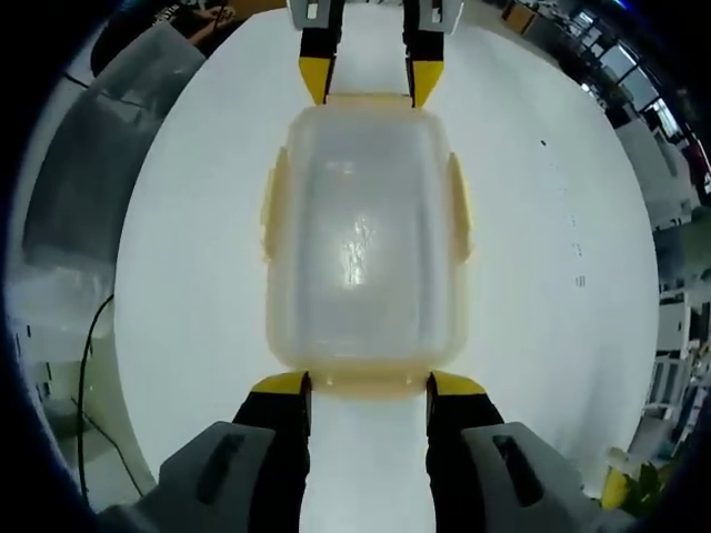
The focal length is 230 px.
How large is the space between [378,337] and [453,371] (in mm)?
76

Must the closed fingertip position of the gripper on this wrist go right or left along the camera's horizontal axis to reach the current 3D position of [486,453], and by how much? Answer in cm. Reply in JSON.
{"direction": "right", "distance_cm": 2.1}

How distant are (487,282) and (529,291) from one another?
0.189 ft

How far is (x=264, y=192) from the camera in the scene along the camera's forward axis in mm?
195

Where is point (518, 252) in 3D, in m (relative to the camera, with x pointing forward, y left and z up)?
(0.205, -0.157, 0.018)

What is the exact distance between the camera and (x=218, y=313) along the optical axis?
6.90 inches

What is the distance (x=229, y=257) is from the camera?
0.183m

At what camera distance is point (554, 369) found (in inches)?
7.49

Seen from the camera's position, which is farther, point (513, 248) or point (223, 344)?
point (513, 248)

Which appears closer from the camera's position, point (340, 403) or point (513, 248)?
point (340, 403)

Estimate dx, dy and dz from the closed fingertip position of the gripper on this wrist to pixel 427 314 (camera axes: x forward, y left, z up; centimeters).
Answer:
(6.2, -4.0, 1.8)

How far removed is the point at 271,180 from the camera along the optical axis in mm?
197

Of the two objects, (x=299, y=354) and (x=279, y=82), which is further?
(x=279, y=82)

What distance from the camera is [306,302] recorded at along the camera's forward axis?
0.603ft

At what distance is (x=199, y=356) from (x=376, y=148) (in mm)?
262

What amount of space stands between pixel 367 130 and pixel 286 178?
9.7cm

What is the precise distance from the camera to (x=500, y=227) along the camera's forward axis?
207 mm

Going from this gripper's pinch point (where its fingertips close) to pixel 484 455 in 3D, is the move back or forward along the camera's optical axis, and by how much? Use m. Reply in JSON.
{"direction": "back", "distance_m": 0.086}

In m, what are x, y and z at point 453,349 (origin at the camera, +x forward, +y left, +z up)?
(0.187, -0.077, -0.069)

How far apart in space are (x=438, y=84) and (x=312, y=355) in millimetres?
355

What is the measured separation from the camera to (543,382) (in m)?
0.187

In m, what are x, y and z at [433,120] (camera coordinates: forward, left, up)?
(0.221, -0.078, 0.171)

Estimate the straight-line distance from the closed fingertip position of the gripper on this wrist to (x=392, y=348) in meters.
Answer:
0.057

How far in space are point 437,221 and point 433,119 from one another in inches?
5.18

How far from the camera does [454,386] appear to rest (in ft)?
0.277
